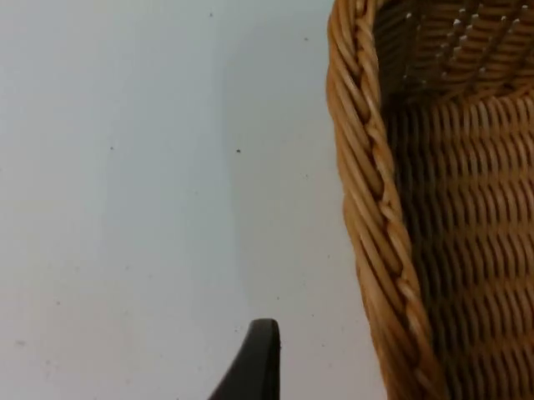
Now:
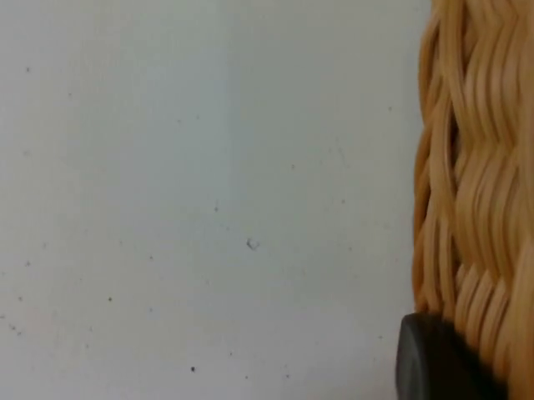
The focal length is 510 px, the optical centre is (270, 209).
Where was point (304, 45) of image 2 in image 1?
[273, 239]
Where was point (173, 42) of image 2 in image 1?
[203, 250]
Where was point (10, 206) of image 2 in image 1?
[122, 354]
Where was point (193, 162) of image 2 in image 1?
[220, 313]
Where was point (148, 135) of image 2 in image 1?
[194, 302]
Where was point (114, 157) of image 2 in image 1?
[176, 317]
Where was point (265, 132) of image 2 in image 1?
[259, 289]
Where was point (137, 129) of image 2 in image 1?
[187, 299]
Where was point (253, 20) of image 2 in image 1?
[243, 231]
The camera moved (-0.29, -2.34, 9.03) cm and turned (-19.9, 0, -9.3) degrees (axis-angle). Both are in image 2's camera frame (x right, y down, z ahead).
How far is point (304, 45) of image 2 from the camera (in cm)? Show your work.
In image 1: (273, 239)
Lens distortion: small
Corrected for the turn = (273, 239) rotated by (19.9, 0, 9.3) degrees = (283, 59)
Parallax in x = 283 - 304 = -21 px
Pixels from centre = 283 - 270 = 13 px
Depth = (focal length * move right - pixels from centre * move ahead) / parallax = (510 * (-0.29) - 13 * 9.03) / (-21) = (-147.9 - 117.39) / (-21) = -265.29 / (-21) = 12.6 cm
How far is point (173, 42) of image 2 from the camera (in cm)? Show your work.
In image 1: (203, 250)
Lens distortion: small
Corrected for the turn = (203, 250) rotated by (19.9, 0, 9.3) degrees = (209, 58)
Parallax in x = 209 - 173 = 36 px
Pixels from centre = 209 - 270 = -61 px
Depth = (focal length * move right - pixels from centre * move ahead) / parallax = (510 * (-0.29) - (-61) * 9.03) / 36 = (-147.9 - (-550.83)) / 36 = 402.93 / 36 = 11.2 cm
